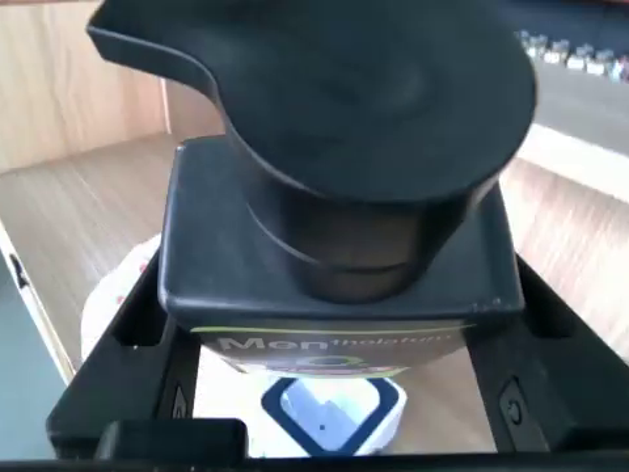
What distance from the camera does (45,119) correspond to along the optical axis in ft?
2.19

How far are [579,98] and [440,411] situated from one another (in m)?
0.30

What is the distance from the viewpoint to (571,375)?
76 mm

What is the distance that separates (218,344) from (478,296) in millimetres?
53

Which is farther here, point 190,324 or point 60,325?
point 60,325

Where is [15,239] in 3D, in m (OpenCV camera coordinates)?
(-0.398, 0.004, 0.539)

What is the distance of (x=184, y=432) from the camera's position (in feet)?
0.21

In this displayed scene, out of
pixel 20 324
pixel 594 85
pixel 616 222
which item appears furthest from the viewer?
pixel 20 324

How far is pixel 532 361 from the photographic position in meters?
0.08

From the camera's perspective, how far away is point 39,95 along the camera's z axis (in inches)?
25.36

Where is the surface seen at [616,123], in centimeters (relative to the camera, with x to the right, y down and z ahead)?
(20.1, -7.5, 29.7)

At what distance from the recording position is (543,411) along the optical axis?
0.249 feet

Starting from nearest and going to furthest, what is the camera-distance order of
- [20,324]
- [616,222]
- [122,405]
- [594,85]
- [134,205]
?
[122,405] → [594,85] → [616,222] → [134,205] → [20,324]

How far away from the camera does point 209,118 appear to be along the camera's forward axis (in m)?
0.83

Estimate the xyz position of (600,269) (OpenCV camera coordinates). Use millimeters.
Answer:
(304, 36, 473)

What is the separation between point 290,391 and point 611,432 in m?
0.31

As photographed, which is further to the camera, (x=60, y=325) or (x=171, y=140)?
(x=171, y=140)

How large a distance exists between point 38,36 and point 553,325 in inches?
29.68

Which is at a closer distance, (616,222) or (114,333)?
(114,333)

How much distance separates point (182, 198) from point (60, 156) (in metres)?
0.77

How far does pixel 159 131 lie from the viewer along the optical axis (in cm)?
80.5

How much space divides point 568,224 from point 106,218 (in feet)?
1.92

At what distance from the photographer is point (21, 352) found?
121.7 cm
